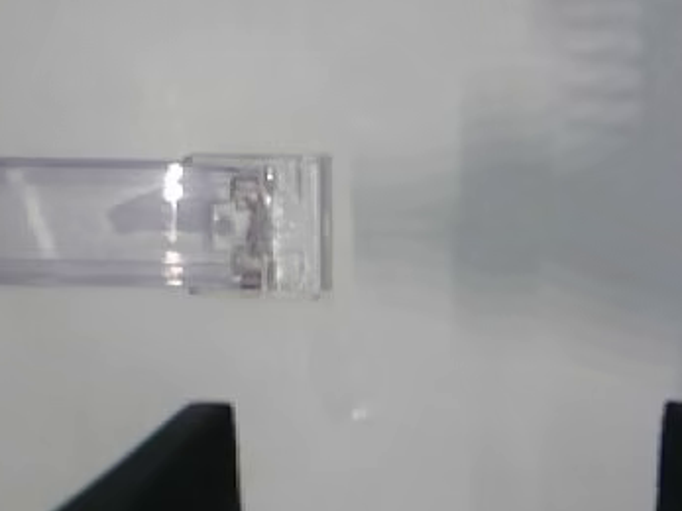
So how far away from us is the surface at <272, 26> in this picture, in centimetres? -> 25.1 cm
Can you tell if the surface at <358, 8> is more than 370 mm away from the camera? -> no
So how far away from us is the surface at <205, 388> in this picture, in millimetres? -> 274 mm
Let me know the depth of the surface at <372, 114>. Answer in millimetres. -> 254 mm
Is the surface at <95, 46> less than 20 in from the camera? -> yes
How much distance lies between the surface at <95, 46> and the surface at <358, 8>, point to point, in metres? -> 0.068 m
